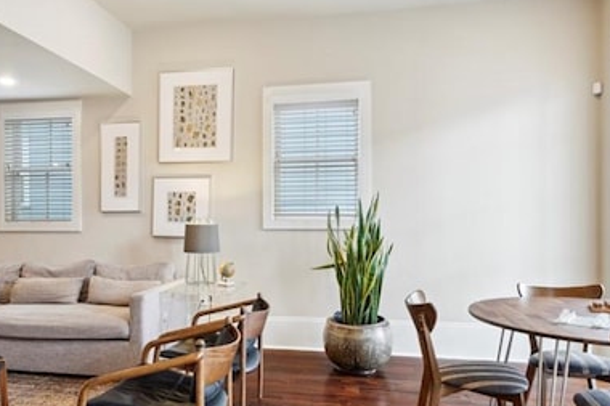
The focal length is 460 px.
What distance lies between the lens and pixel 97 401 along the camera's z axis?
6.07 ft

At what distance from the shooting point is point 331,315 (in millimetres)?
4292

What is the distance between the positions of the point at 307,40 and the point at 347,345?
2822 millimetres

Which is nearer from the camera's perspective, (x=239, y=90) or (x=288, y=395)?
(x=288, y=395)

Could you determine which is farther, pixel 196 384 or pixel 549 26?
pixel 549 26

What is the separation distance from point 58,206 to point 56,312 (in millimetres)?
1614

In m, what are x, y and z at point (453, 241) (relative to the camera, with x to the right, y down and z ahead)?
(1.32, 0.36, 4.32)

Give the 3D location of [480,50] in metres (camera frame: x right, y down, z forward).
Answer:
(1.53, -1.33, 4.38)

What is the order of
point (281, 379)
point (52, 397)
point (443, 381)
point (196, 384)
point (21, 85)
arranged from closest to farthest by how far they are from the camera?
1. point (196, 384)
2. point (443, 381)
3. point (52, 397)
4. point (281, 379)
5. point (21, 85)

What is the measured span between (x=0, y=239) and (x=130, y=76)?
2260 mm

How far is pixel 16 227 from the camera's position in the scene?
4682 mm

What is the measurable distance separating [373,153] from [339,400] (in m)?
2.27

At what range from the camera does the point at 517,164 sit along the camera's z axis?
430cm

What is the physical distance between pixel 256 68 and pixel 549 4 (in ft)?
8.52

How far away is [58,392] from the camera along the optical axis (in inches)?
118

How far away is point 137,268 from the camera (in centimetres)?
412

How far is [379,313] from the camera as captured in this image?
425cm

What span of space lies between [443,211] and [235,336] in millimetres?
2773

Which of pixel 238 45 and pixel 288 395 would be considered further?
pixel 238 45

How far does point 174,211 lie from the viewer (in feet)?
14.9

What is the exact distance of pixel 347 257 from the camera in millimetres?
3752

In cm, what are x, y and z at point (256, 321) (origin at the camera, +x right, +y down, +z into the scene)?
(-28, 68, 258)

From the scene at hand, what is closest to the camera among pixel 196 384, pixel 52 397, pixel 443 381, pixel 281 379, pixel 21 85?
pixel 196 384
